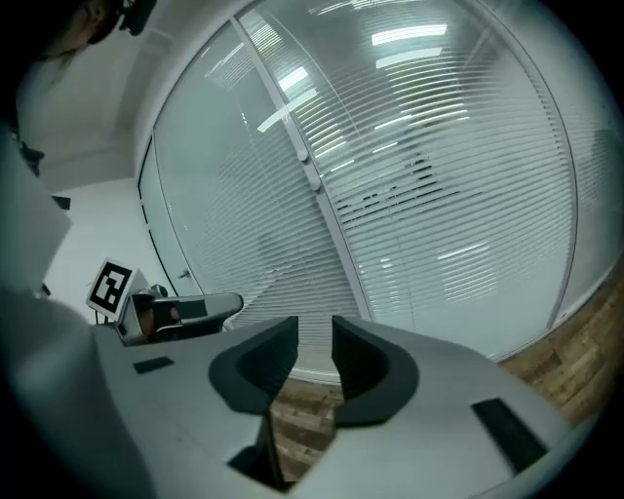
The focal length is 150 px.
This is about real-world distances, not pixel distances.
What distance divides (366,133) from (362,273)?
44.5cm

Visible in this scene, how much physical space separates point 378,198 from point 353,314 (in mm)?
439

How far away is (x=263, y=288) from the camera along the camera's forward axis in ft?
2.27

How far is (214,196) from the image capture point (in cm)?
63.0

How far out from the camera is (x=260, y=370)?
0.07m

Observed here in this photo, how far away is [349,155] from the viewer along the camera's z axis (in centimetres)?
39.6

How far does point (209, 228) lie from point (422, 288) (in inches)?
40.20

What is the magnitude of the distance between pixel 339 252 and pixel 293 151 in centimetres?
37.4

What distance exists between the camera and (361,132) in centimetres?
35.9

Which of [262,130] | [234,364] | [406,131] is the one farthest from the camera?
[262,130]

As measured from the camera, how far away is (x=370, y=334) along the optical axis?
2.83 inches

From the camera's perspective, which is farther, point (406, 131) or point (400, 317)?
point (400, 317)

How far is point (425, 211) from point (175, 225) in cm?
147.8

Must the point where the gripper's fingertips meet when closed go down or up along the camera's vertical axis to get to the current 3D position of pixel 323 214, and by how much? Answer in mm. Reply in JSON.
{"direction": "up", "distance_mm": 162}

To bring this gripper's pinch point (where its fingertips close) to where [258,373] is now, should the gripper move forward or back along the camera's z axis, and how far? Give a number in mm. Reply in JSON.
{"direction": "back", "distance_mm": 43}

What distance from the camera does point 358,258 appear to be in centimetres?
47.4

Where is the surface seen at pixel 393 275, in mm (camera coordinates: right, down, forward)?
(267, 90, 448)

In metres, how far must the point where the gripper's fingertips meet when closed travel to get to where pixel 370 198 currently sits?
0.41

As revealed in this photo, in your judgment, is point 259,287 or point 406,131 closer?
point 406,131

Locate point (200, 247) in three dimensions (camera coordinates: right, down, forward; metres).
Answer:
(-0.718, -0.007, 0.809)

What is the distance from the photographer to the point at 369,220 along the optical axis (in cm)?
43.4

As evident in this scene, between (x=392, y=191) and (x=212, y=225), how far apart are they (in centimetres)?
83.7

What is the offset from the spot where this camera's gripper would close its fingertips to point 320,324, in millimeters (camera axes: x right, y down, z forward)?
(41, 294, 521)

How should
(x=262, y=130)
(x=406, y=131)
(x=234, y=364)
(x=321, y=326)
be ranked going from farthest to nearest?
(x=321, y=326), (x=262, y=130), (x=406, y=131), (x=234, y=364)

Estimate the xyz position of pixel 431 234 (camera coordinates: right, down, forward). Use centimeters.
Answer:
(35.8, -4.1, 37.3)

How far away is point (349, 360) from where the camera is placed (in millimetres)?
80

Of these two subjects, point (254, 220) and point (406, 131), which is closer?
point (406, 131)
